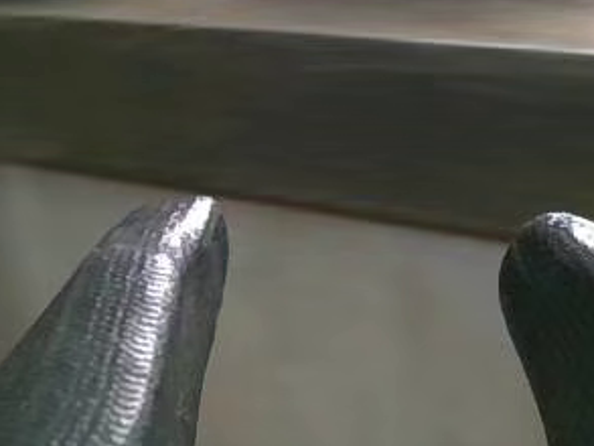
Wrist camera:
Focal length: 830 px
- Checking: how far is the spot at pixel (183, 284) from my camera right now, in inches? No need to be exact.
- About 3 inches.
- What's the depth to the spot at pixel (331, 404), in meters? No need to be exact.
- About 0.44 meters.
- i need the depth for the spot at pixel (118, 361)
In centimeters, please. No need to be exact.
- About 7 centimeters.
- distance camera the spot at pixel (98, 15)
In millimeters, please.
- About 339 millimeters.
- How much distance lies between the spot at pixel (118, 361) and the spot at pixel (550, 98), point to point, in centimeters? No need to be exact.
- About 24 centimeters.
